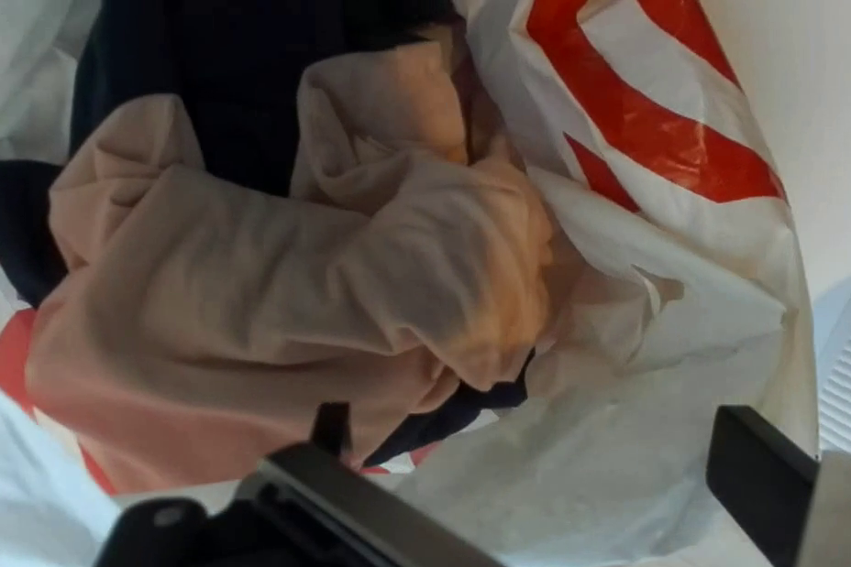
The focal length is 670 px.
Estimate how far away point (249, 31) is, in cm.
25.5
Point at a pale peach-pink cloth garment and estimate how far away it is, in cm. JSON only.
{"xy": [250, 305], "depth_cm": 24.1}
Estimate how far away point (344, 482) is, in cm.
10.6
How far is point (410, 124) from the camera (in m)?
0.279
